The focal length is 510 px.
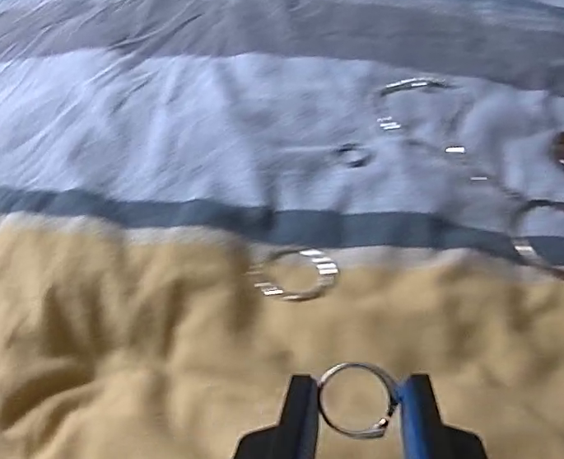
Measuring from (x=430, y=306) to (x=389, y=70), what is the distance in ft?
0.789

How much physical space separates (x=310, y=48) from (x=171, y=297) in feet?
0.914

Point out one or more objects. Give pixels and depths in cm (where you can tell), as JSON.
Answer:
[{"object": "thin silver ring", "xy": [357, 368]}, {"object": "striped bedspread", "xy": [39, 115], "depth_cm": 35.8}]

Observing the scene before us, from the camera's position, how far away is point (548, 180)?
32.8 centimetres

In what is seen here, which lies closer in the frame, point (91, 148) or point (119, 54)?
point (91, 148)

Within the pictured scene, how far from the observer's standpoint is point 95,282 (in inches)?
9.75

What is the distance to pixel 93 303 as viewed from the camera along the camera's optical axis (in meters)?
0.242

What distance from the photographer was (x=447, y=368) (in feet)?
0.746

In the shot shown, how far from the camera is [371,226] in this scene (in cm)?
28.7

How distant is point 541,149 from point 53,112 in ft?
1.252

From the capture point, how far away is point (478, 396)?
21.0cm

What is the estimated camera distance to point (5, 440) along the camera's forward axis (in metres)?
0.198

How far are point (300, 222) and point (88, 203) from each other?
128mm

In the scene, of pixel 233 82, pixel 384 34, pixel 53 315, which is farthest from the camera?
pixel 384 34

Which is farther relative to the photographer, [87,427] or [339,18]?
[339,18]

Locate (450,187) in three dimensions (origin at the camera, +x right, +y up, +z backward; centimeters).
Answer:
(10.8, 2.8, -31.2)

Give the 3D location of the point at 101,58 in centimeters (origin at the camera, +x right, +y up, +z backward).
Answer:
(-16.5, 15.2, -41.5)

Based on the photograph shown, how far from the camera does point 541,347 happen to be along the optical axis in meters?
0.235
